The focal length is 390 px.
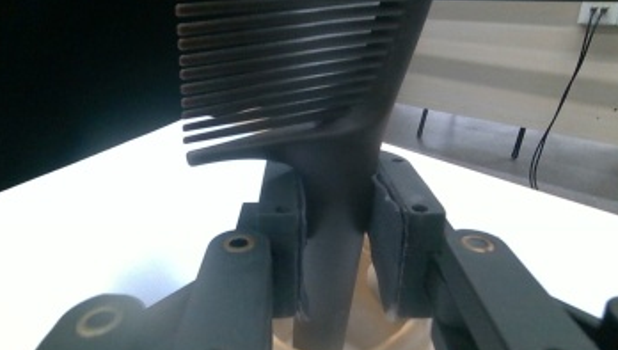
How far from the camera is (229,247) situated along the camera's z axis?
70mm

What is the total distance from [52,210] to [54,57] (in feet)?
1.95

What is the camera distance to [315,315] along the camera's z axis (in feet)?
0.36

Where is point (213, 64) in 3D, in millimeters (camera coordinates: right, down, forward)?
(-19, -22, 75)

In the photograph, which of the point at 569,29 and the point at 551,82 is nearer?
the point at 569,29

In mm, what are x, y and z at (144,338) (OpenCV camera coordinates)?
(-24, 24, 57)

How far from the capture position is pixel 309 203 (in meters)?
0.10

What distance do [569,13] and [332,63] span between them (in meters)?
1.30

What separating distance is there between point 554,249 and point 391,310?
0.25 m

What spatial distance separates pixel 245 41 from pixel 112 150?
0.43 meters

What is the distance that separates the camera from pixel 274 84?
79mm

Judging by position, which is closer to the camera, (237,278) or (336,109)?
(237,278)

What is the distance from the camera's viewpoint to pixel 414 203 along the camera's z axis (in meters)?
0.08

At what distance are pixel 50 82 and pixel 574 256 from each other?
3.058ft

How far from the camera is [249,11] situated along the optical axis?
0.07 meters

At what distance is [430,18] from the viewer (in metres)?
1.36

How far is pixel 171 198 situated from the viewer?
0.34 m

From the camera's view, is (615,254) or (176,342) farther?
(615,254)

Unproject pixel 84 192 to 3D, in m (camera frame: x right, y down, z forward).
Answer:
(-0.218, 0.017, 0.368)

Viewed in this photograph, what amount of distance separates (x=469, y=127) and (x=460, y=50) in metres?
0.67

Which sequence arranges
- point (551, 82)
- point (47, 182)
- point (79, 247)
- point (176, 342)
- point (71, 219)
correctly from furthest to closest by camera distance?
point (551, 82) → point (47, 182) → point (71, 219) → point (79, 247) → point (176, 342)

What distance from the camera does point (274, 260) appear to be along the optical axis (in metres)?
0.08

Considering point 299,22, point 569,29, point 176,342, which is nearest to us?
point 176,342
